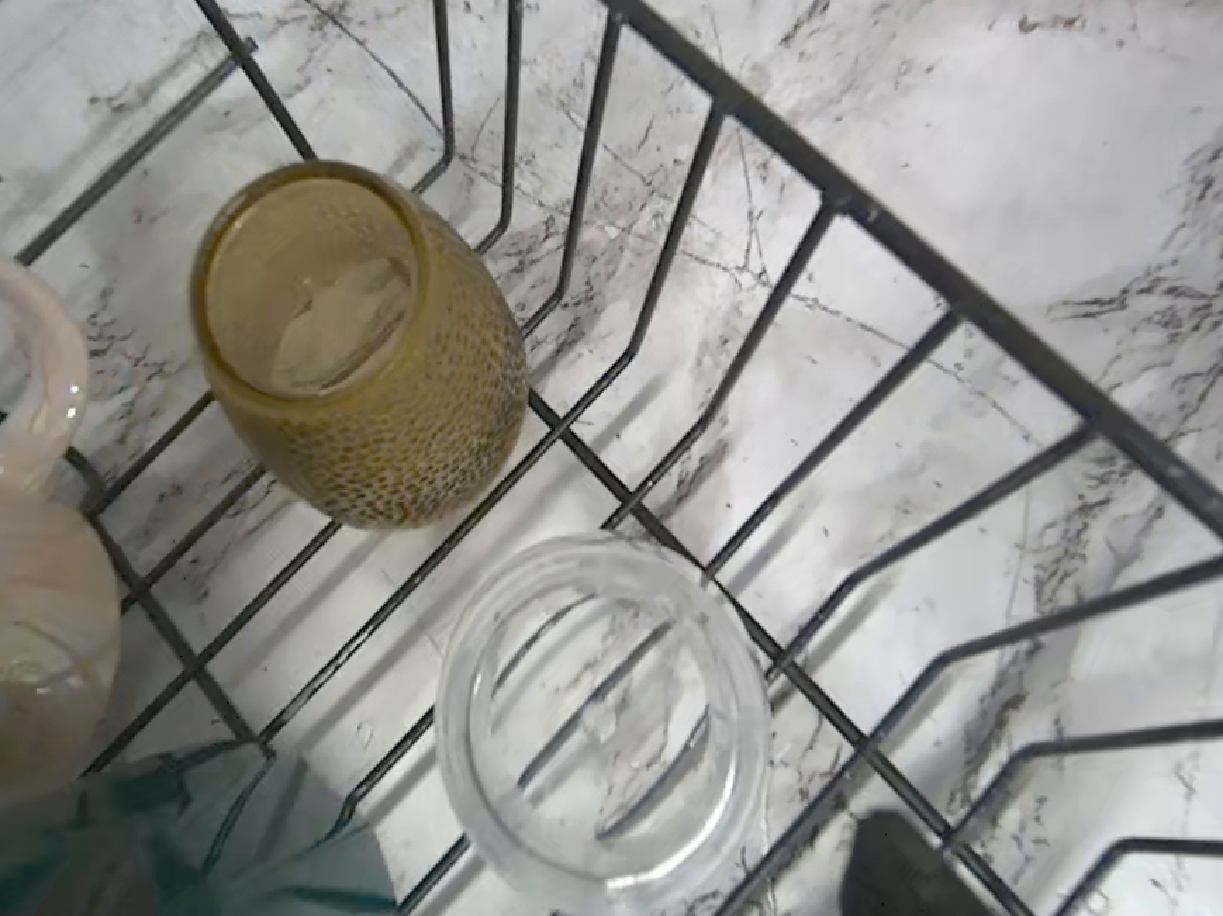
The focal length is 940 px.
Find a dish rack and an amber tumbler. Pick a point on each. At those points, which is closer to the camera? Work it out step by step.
Dish rack: pixel (583, 455), depth ≈ 24.2 cm
Amber tumbler: pixel (358, 336), depth ≈ 17.7 cm
Comparison: 17.7 < 24.2
Closer to the camera: amber tumbler
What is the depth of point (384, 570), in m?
0.250
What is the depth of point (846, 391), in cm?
24.9
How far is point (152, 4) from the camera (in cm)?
30.6
